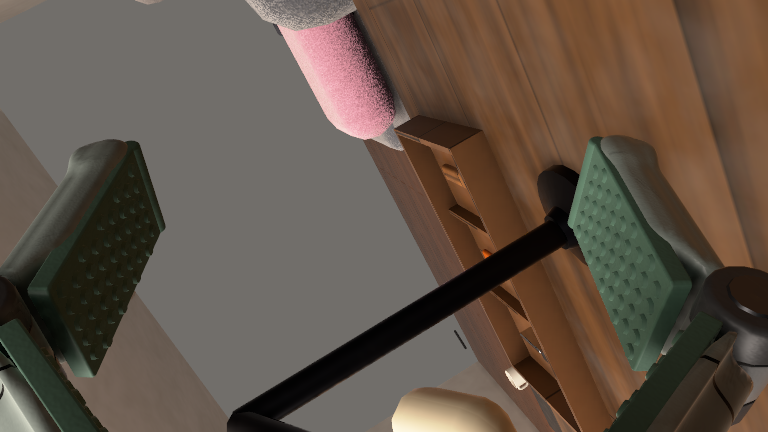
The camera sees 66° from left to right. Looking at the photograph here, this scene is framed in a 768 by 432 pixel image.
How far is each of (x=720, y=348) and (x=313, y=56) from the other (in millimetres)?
1440

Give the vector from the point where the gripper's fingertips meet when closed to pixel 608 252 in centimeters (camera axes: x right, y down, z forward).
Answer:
(4.9, 1.5, -1.8)

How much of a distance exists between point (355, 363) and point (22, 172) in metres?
6.04

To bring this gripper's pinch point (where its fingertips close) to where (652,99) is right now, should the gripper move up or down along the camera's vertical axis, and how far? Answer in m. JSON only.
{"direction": "up", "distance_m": 0.044}

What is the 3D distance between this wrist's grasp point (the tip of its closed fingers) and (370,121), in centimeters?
138.1

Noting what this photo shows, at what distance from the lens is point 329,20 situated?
1.15 metres

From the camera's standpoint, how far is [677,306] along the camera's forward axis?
0.10m

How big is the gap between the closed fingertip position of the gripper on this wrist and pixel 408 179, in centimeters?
534.1

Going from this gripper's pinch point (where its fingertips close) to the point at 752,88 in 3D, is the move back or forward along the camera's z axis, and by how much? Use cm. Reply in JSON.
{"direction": "forward", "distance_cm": 7.5}

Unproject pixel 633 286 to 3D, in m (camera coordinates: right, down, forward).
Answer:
(0.046, 0.013, 0.109)

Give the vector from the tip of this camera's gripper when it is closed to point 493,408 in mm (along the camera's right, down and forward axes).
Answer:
(45, 80, 85)

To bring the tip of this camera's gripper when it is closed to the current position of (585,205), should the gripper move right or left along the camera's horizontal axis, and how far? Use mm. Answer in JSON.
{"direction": "right", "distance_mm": 48}

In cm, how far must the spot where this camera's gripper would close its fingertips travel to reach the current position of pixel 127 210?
5.1

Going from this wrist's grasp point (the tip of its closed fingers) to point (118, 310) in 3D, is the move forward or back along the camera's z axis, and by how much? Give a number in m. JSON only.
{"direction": "back", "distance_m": 0.017}

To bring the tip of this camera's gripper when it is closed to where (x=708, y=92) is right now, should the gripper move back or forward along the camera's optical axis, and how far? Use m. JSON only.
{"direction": "forward", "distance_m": 0.095}

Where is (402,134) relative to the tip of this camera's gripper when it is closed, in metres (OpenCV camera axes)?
(0.023, -0.077, 0.483)

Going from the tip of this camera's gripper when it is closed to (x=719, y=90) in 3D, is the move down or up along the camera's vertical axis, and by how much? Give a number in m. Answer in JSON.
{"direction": "up", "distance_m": 0.040}

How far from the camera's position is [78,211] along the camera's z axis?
10.8 cm

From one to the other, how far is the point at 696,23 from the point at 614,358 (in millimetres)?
341

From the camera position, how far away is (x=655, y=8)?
233 millimetres
